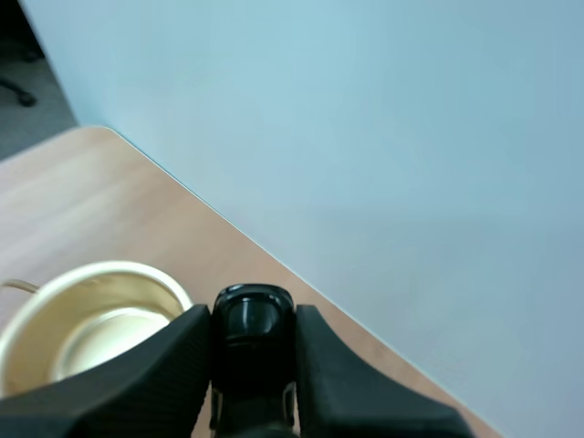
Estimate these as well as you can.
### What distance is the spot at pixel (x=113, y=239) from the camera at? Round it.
46 cm from the camera.

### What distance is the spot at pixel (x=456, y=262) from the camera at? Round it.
26 cm from the camera.

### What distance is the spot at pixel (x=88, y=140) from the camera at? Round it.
57 cm from the camera.

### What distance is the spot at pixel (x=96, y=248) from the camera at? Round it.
45 cm from the camera.

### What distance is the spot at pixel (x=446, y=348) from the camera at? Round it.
33 cm from the camera.

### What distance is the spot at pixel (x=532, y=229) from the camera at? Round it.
20 cm from the camera.

